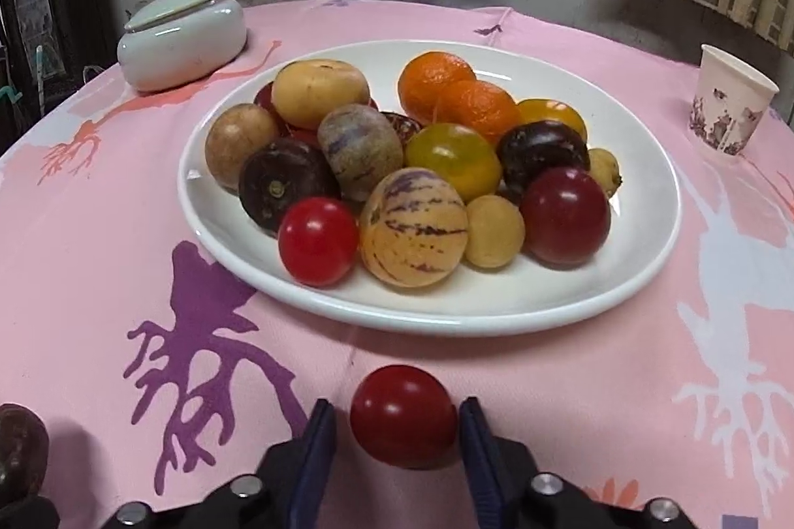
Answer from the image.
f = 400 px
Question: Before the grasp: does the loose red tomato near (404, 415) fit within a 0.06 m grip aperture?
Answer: yes

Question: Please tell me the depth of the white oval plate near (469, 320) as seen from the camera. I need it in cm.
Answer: 11.1 cm

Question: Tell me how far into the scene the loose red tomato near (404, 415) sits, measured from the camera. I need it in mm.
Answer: 108 mm

